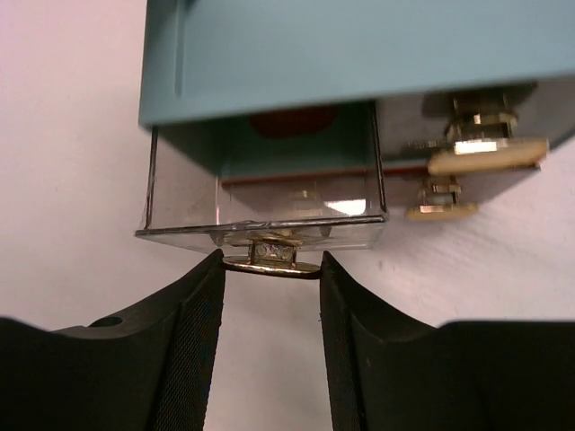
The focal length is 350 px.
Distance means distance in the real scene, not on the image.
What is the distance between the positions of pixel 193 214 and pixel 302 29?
0.09 meters

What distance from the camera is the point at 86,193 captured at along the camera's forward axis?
11.65 inches

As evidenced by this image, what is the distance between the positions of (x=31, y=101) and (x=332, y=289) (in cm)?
36.4

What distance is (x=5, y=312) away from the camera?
289mm

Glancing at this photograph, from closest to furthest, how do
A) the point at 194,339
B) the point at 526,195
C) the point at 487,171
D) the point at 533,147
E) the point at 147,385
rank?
the point at 147,385 < the point at 194,339 < the point at 533,147 < the point at 487,171 < the point at 526,195

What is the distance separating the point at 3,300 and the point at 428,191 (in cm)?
34.2

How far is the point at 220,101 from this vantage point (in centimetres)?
11.8

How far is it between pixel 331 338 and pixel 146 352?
6.1 centimetres

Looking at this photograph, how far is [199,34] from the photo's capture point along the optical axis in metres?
0.13

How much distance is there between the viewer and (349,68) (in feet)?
0.37

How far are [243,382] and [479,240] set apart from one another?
0.18m

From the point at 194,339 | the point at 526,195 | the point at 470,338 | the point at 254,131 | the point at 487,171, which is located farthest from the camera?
the point at 526,195

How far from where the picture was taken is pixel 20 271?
294 millimetres

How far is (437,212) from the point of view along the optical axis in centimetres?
19.3

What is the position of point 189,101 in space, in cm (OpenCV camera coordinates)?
(-3.4, -4.1, 12.0)

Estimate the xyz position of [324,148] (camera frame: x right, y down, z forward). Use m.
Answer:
(0.019, -0.037, 0.179)

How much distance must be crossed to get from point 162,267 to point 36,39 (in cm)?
27.2

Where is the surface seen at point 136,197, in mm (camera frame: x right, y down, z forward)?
(-124, -19, 285)

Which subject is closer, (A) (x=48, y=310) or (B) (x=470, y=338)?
(B) (x=470, y=338)

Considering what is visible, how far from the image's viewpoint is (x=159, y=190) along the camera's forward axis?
0.13 metres

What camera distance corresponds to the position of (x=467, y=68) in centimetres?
10.4

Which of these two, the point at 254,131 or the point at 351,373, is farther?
the point at 254,131

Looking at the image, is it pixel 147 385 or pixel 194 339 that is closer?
pixel 147 385
